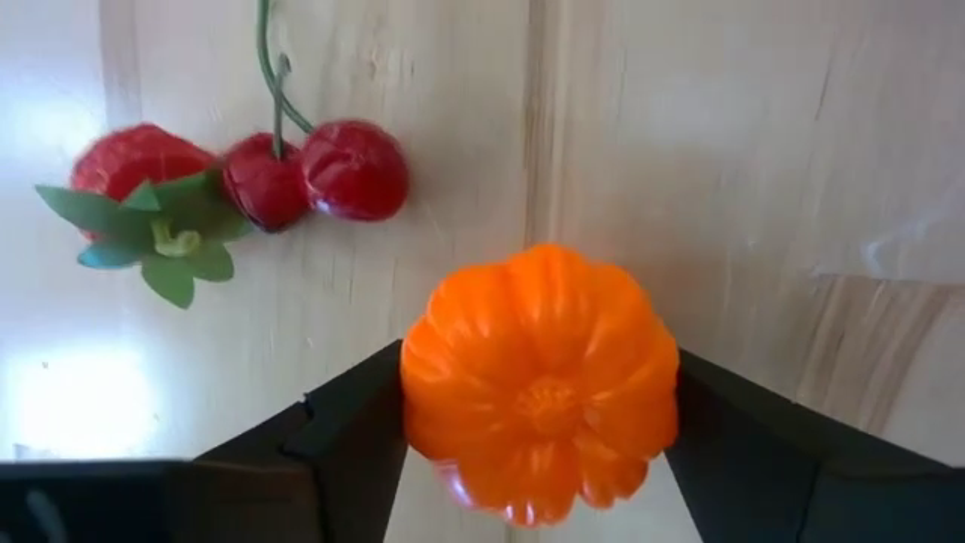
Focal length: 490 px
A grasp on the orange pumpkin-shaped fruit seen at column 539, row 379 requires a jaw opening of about 52 mm.
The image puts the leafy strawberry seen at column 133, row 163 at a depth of 103 mm.
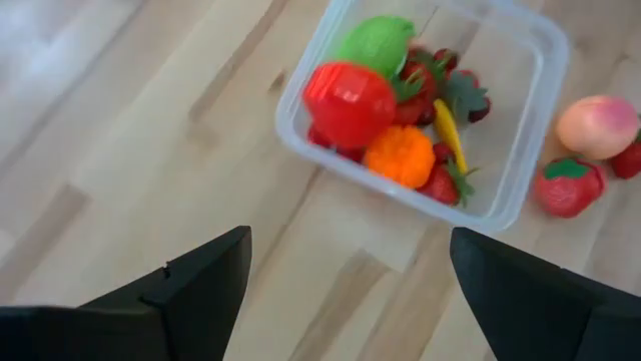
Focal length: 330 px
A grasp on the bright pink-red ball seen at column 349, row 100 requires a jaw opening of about 55 mm.
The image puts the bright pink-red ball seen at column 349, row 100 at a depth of 211 mm.
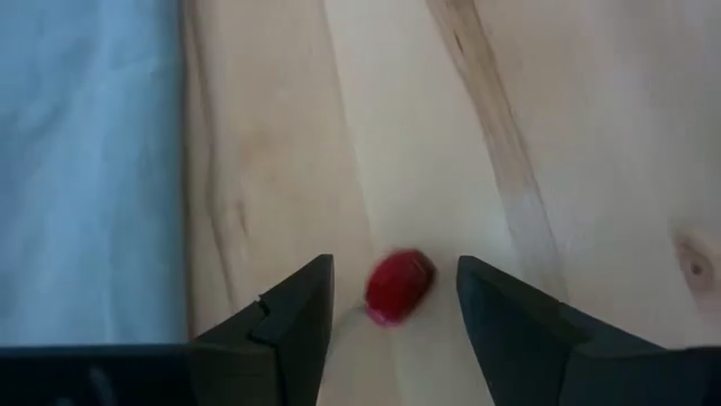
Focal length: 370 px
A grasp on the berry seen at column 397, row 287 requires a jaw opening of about 17 mm.
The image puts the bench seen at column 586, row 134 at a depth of 119 mm.
